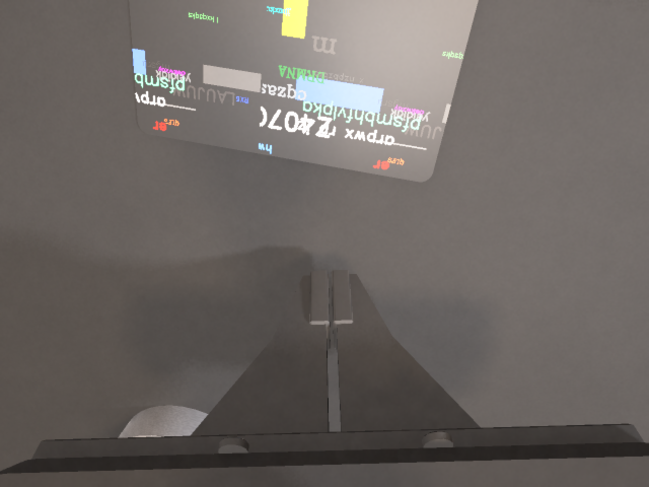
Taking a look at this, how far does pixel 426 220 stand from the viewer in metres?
0.120

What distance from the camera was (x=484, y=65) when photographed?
10.1cm

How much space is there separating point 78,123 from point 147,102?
25mm

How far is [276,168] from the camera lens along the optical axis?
12.0 cm

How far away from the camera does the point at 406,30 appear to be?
0.099 metres

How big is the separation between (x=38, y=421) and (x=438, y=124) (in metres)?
0.217

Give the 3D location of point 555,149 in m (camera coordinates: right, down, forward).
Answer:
(0.060, -0.024, 0.107)

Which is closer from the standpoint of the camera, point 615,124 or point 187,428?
point 615,124

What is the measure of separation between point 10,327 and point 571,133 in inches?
8.25

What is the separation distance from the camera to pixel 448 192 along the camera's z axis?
11.6 centimetres

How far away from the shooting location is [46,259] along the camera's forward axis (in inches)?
5.85

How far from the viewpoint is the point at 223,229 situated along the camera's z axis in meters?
0.132

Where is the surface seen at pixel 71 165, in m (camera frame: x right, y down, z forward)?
(-0.080, -0.025, 0.130)

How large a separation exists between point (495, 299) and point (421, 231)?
3.3 cm

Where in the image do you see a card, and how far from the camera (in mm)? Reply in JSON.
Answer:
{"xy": [303, 77], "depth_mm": 108}

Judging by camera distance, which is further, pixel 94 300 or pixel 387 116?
pixel 94 300

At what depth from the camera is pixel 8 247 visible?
5.86 inches

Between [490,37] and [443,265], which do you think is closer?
[490,37]
